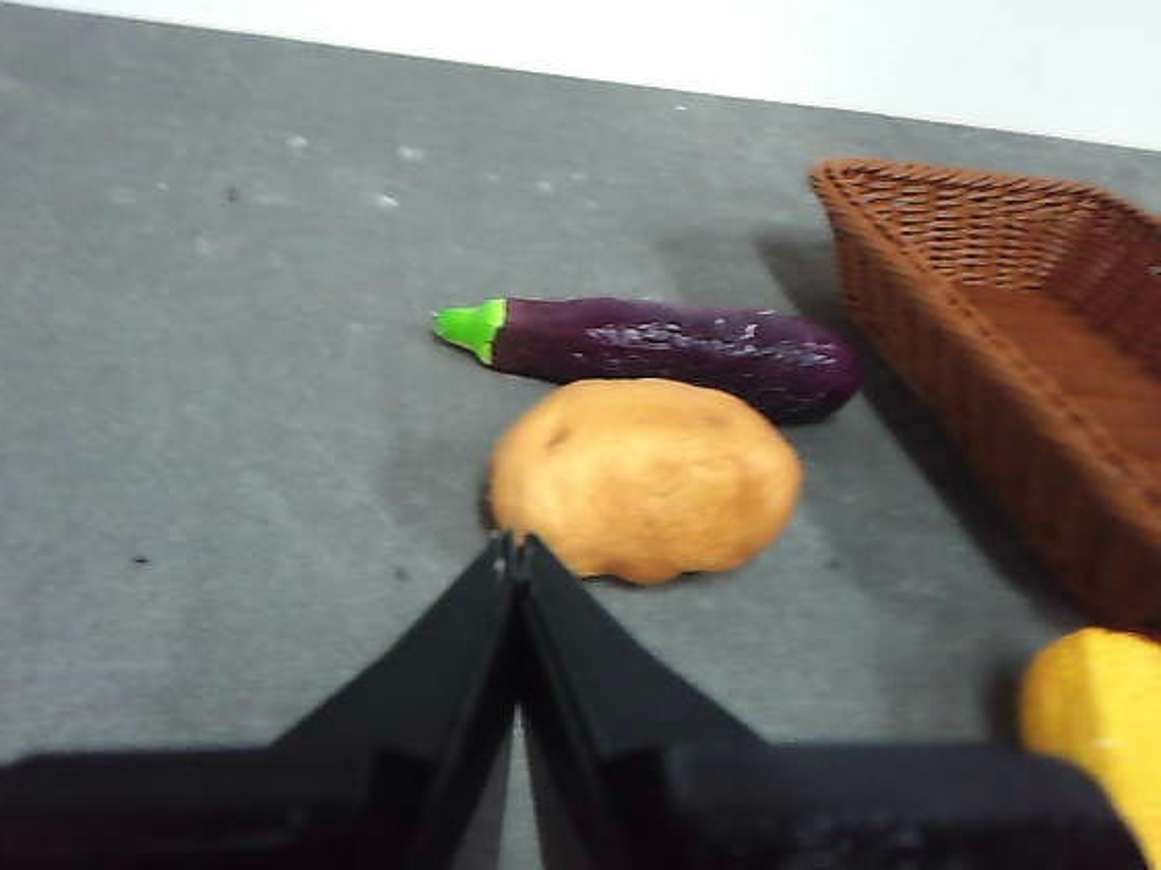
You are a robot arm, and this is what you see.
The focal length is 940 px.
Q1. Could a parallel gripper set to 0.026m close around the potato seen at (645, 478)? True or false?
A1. false

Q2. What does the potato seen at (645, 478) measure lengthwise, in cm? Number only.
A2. 9

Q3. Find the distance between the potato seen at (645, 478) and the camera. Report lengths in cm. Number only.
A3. 26

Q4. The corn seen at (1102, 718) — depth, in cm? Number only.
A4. 23

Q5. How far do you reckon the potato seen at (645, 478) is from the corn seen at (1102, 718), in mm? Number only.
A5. 126

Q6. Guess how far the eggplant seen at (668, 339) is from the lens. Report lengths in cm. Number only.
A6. 36

